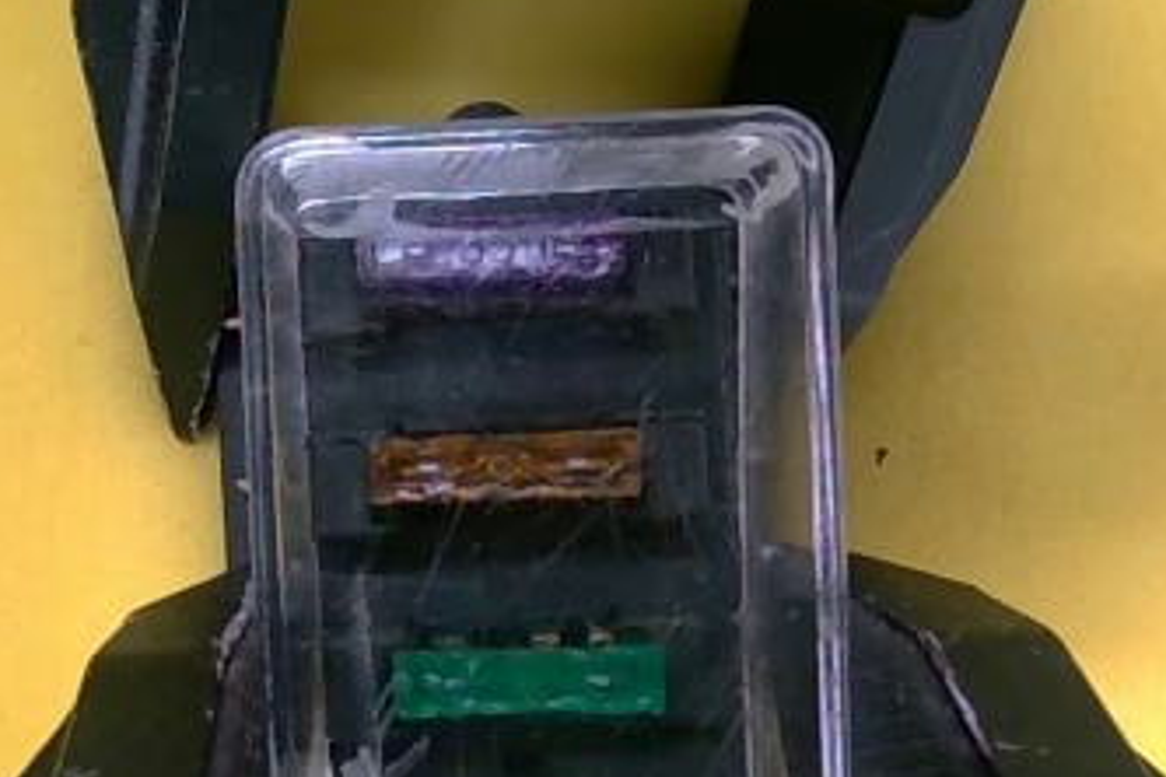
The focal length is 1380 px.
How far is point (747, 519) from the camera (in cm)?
9.5
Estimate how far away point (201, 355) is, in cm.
11.4
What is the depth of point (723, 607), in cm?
9.4
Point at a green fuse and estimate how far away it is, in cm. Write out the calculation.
Position in the image: (572, 680)
Endpoints: (393, 684), (663, 679)
Apparent size = √((663 − 393)² + (684 − 679)²) = 270 px
Actual size ≈ 1.8 cm
Depth = focal length × actual size ÷ apparent size = 1380 × 1.8 ÷ 270 = 9.2 cm
